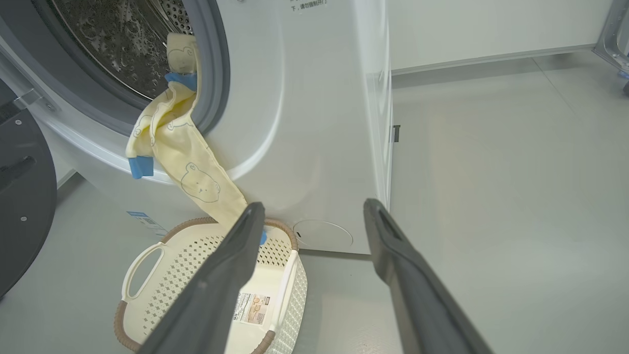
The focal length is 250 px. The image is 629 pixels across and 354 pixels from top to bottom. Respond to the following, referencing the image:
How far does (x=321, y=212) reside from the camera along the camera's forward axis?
0.401 meters

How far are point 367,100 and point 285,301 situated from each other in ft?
0.890

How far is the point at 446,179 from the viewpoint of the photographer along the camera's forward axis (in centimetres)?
59.7

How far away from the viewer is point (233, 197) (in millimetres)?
412

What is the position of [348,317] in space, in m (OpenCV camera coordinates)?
(0.061, 0.249, 0.429)

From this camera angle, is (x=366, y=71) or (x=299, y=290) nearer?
(x=366, y=71)

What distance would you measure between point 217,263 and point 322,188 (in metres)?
0.283

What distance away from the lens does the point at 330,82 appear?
24.7 centimetres

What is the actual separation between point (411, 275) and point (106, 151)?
55.8cm

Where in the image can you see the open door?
(15, 207)

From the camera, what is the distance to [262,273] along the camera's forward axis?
0.530 meters

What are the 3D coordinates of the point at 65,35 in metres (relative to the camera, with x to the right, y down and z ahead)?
(-0.379, -0.216, 0.382)

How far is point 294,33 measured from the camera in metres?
0.224

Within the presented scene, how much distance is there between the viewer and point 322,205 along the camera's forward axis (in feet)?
1.272

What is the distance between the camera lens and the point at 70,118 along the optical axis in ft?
1.362

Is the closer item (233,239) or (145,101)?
(233,239)

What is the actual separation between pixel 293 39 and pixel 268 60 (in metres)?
0.046

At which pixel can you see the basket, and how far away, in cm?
(192, 253), 52.6 cm

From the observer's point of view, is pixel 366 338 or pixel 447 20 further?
pixel 447 20
